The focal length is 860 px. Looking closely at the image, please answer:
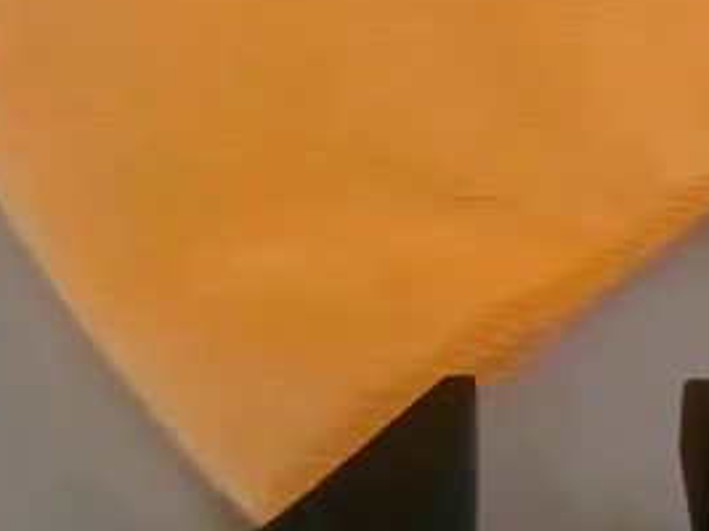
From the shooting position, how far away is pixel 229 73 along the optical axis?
0.524 ft

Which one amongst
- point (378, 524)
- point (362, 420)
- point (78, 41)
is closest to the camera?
point (378, 524)

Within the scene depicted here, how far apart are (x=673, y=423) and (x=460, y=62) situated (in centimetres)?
7.7

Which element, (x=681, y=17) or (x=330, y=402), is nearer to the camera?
(x=330, y=402)

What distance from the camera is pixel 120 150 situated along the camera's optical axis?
155 mm

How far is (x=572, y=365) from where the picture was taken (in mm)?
146

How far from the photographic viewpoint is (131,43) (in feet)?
0.529

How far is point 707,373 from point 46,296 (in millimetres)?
112

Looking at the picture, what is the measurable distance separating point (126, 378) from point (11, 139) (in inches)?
1.79

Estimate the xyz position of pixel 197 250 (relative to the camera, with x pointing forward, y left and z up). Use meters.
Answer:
(0.150, 0.025, 0.002)

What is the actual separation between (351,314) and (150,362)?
0.032 metres

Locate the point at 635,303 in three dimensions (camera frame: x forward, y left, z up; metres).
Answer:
(0.150, -0.051, -0.007)

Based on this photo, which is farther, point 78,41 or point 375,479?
point 78,41

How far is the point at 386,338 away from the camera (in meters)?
0.144

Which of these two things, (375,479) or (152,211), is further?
(152,211)

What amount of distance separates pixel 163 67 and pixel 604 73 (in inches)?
3.17

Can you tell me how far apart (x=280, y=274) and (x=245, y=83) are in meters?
0.036

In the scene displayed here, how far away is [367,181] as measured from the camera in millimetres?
154

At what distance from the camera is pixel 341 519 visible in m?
0.068

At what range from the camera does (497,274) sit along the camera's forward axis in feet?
0.485

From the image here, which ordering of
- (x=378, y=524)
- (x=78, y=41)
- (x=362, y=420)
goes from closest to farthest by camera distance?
(x=378, y=524) → (x=362, y=420) → (x=78, y=41)

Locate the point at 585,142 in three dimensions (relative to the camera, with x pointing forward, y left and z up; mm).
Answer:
(156, -43, 23)

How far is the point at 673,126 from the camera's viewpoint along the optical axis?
0.158 m
